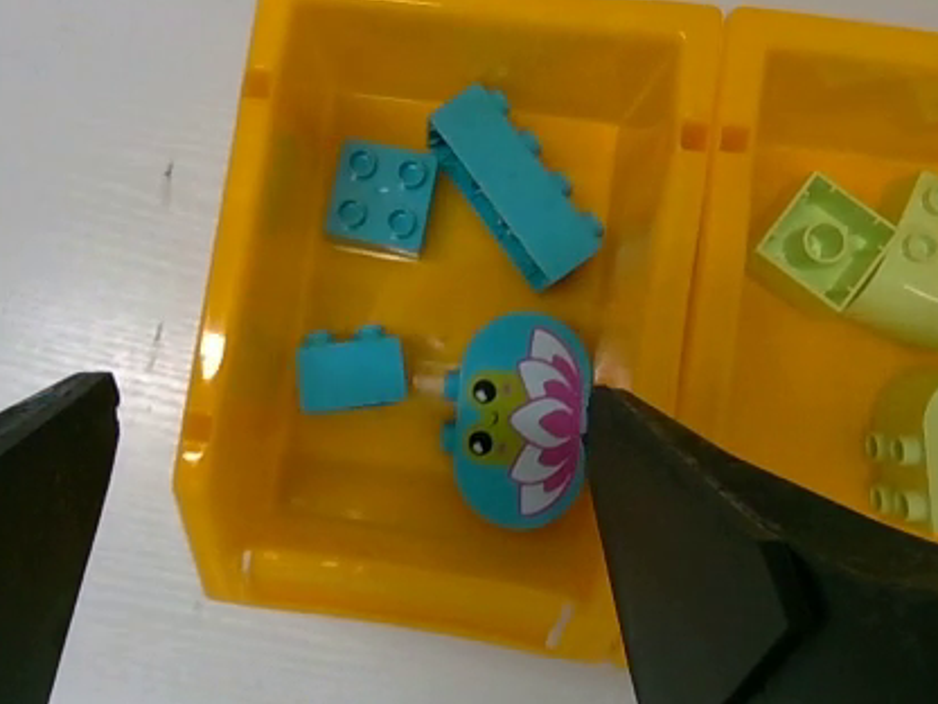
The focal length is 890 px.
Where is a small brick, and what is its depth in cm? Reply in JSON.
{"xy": [348, 368], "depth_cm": 26.7}
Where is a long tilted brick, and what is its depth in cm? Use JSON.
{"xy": [517, 188], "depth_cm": 26.6}
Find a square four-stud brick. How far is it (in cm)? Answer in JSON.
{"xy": [384, 195], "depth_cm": 28.1}
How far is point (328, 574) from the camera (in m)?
0.25
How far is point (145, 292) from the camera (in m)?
0.30
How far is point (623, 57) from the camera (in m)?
0.24
